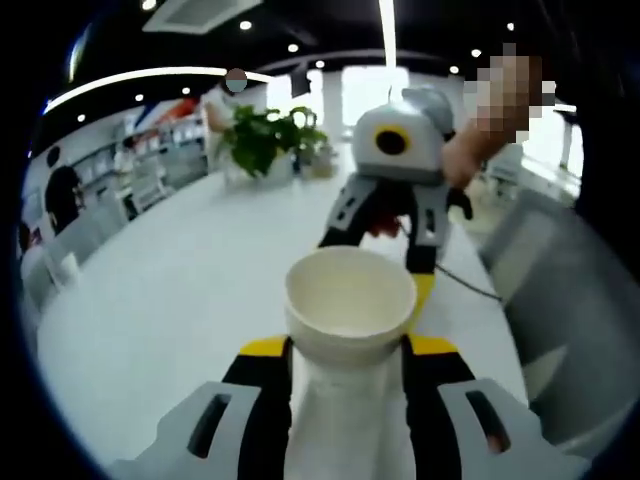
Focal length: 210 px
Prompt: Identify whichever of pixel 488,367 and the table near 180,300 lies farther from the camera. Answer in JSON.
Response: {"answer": "table near 180,300"}

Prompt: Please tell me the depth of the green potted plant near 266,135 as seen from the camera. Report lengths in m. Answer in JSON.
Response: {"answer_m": 0.563}

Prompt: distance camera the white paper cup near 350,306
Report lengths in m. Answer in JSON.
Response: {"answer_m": 0.141}

